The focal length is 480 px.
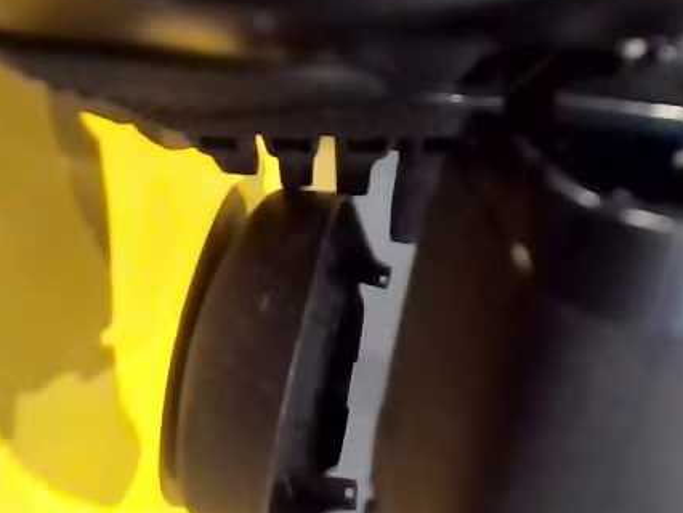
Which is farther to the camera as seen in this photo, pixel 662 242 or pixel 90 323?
pixel 90 323

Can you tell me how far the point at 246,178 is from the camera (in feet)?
0.642

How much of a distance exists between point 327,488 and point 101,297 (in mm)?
114

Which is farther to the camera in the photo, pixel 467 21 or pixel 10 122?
pixel 10 122

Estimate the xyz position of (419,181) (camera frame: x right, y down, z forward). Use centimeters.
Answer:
(1.7, -1.6, 10.1)

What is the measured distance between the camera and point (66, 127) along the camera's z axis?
103 millimetres

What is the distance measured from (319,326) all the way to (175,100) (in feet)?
0.425

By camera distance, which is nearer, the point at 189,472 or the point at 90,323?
the point at 90,323

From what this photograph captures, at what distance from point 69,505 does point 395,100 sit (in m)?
0.130

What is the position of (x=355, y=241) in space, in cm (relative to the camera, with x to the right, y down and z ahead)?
(0.6, -0.6, 18.8)

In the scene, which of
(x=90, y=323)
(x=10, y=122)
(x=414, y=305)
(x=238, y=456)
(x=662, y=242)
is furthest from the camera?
(x=238, y=456)

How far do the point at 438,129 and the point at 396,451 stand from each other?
0.144 ft

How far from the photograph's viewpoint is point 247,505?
0.157 meters

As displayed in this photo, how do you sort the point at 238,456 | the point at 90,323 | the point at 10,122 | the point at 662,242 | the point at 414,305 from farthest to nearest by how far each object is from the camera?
1. the point at 238,456
2. the point at 90,323
3. the point at 10,122
4. the point at 414,305
5. the point at 662,242

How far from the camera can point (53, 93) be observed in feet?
0.323

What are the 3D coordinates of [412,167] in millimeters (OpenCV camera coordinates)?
(15, -18, 98)

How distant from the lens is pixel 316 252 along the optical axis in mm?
160

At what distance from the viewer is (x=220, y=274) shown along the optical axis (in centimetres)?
16.3

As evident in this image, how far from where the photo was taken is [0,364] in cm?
9.6

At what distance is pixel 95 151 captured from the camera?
4.45 inches

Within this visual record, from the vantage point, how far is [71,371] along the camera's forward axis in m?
0.116
